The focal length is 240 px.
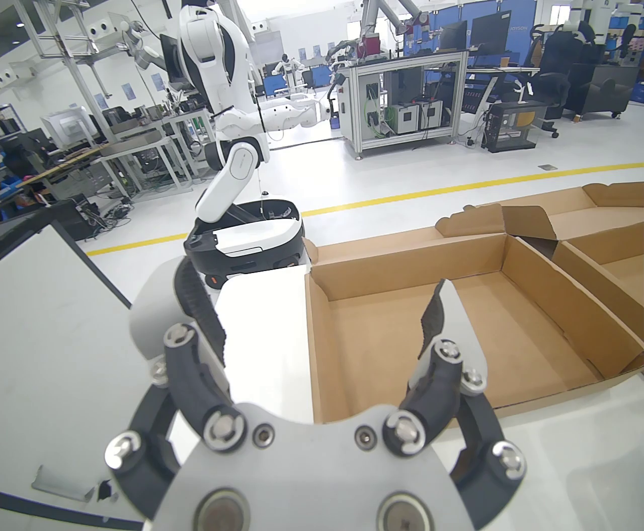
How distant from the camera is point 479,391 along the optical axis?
76 millimetres

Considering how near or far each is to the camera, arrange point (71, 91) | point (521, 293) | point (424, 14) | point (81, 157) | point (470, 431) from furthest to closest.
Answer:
point (71, 91) > point (81, 157) > point (424, 14) > point (521, 293) > point (470, 431)

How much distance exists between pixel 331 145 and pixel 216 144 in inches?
107.12

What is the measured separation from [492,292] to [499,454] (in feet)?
1.199

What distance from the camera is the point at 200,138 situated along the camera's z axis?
11.593 feet

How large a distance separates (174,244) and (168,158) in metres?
1.946

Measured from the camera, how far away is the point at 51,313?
0.341m

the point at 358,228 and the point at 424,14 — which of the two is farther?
the point at 424,14

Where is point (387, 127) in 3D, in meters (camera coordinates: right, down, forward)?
(0.899, -1.738, 2.895)

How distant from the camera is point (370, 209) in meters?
1.997

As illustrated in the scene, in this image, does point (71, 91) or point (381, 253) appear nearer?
point (381, 253)

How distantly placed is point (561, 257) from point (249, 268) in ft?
4.205

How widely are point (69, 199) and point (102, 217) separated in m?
0.552

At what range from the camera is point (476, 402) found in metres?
0.075

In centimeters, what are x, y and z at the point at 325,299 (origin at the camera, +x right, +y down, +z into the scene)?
(1.9, 4.9, 38.5)

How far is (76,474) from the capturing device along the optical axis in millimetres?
307

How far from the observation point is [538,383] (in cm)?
24.7

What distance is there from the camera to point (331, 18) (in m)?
4.046

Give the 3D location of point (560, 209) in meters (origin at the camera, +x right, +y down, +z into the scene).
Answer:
(0.562, -0.137, 0.512)

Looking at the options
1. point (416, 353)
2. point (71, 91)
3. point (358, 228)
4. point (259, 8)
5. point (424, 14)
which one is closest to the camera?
point (416, 353)

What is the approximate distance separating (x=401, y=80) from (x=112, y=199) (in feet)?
14.088

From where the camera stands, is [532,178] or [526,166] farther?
[526,166]

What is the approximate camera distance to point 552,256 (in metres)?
0.344
